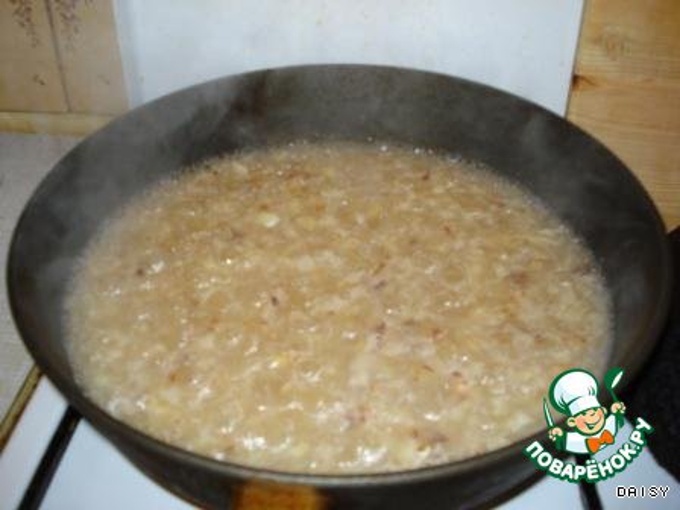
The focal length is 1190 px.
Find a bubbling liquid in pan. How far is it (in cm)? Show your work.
Location: (336, 311)
Endpoints: (67, 311), (609, 307)
Apparent size = √((609 - 67)² + (311 - 307)²) = 542 px
Physical size ≈ 23.5 cm
Distance = focal length × physical size / apparent size = 1190 × 23.5 / 542 = 51.6 cm
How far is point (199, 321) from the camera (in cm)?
50.9
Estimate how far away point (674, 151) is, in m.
0.60
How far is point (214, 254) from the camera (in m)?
0.55
